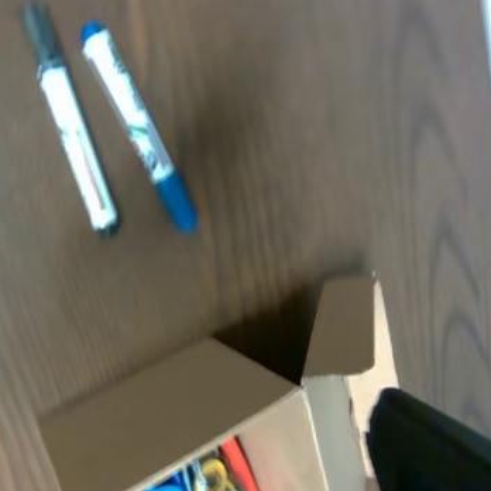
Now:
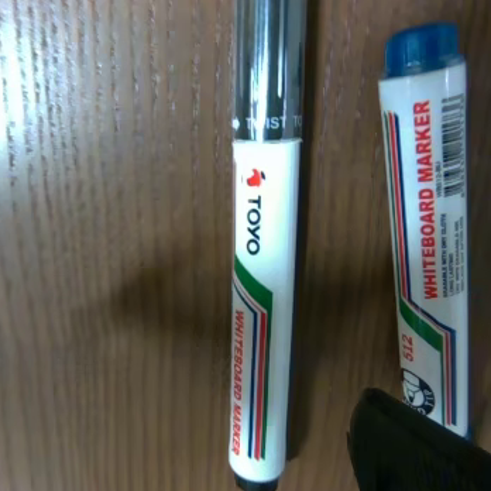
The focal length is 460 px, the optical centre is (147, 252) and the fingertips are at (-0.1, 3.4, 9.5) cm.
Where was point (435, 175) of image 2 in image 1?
[114, 66]
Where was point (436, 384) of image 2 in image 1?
[153, 149]
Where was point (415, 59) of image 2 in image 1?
[91, 32]
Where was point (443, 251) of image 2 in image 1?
[129, 94]
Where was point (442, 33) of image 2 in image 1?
[96, 21]
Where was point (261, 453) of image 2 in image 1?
[104, 204]
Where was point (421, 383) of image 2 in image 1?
[149, 151]
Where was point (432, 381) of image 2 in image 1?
[151, 148]
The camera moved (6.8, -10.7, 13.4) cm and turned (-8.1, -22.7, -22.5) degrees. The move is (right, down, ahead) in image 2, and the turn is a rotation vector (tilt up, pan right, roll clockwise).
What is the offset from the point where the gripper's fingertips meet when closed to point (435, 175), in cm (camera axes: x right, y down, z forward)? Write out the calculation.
In image 1: (114, 66)
Lens distortion: small
Corrected for the turn = (114, 66) rotated by (8.1, 22.7, 22.5) degrees = (405, 6)
Disparity in y = 6 - 175 = -169 px
Pixels from centre = 6 - 252 = -246 px
Depth = (focal length × move down - pixels from centre × move ahead) / disparity = (460 × (-10.7) - (-246) × 13.4) / (-169) = (-4922 - (-3296.4)) / (-169) = -1625.6 / (-169) = 9.6 cm
Right of the camera = (x - centre x) × depth / focal length = (435 - 147) × 9.6 / 460 = 6.0 cm
Down from the camera = (y - centre y) × depth / focal length = (175 - 252) × 9.6 / 460 = -1.6 cm
Offset = (right, down, depth) - fingertips = (6.0, -1.6, 9.6) - (-0.1, 3.4, 9.5) = (6.1, -5.0, 0.1) cm
Between the fingers? no
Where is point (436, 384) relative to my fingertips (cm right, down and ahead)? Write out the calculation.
In image 1: (153, 149)
Lens distortion: small
Corrected for the turn = (153, 149) rotated by (8.1, 22.7, 22.5) degrees = (408, 115)
Disparity in y = 115 - 384 = -269 px
Pixels from centre = 115 - 252 = -137 px
Depth = (focal length × move down - pixels from centre × move ahead) / disparity = (460 × (-10.7) - (-137) × 13.4) / (-269) = (-4922 - (-1835.8)) / (-269) = -3086.2 / (-269) = 11.5 cm
Right of the camera = (x - centre x) × depth / focal length = (436 - 147) × 11.5 / 460 = 7.2 cm
Down from the camera = (y - centre y) × depth / focal length = (384 - 252) × 11.5 / 460 = 3.3 cm
Offset = (right, down, depth) - fingertips = (7.2, 3.3, 11.5) - (-0.1, 3.4, 9.5) = (7.3, -0.1, 2.0) cm
Between the fingers? no
